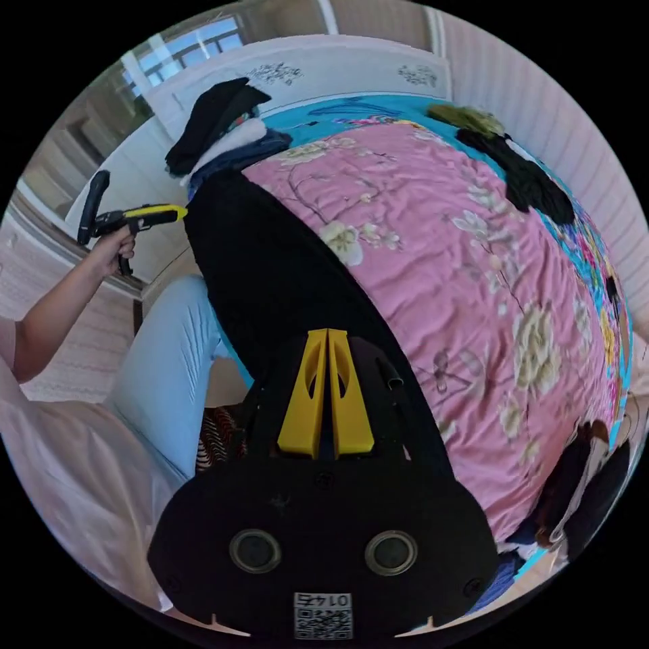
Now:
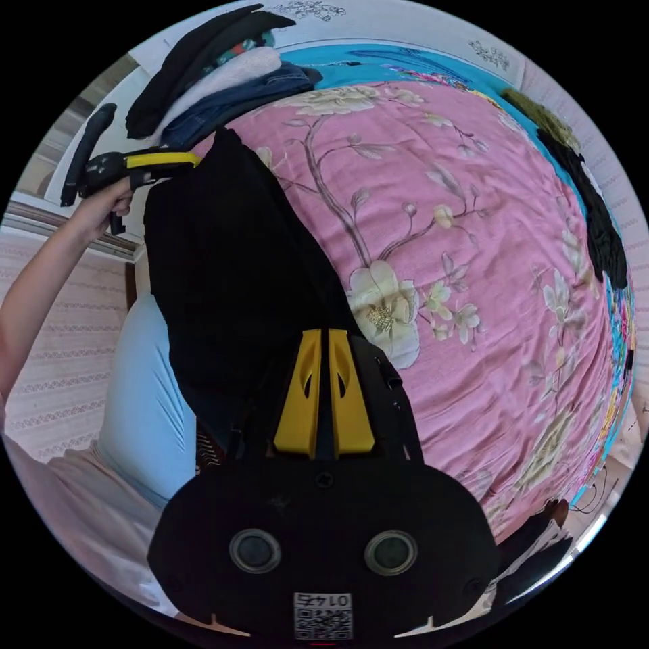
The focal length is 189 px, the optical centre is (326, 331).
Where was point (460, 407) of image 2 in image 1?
[407, 292]
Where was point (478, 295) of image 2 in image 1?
[396, 228]
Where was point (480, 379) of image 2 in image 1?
[416, 273]
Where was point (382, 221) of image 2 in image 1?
[331, 206]
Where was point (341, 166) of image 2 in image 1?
[308, 186]
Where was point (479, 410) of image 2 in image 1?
[427, 296]
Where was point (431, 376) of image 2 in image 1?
[375, 271]
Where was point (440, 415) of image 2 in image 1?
[392, 297]
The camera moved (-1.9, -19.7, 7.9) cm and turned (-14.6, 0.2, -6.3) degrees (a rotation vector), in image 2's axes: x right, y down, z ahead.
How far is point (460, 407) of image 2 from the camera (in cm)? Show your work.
Match in image 1: (407, 292)
Lens distortion: too large to triangulate
Estimated depth ≈ 17.1 cm
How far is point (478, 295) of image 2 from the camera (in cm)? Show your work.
Match in image 1: (396, 228)
Lens distortion: too large to triangulate
Estimated depth ≈ 16.5 cm
